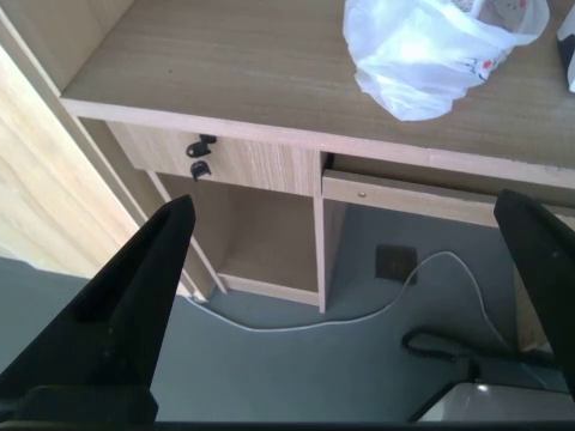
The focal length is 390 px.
### Work out how far the bag at 445,54 is from the camera's viewpoint.
389 mm.

### How far away from the viewer does the spot at pixel 52,170 sit?
631 mm.

### Can you measure the spot at pixel 254,258 to the bag at 445,54?
743 mm.

### Which one is farther, camera-wise: the spot at pixel 232,261 or the spot at pixel 379,202?
The spot at pixel 232,261.

### Would you say the spot at pixel 337,120 sits under 600 mm away from the camera? Yes or no?
Yes.

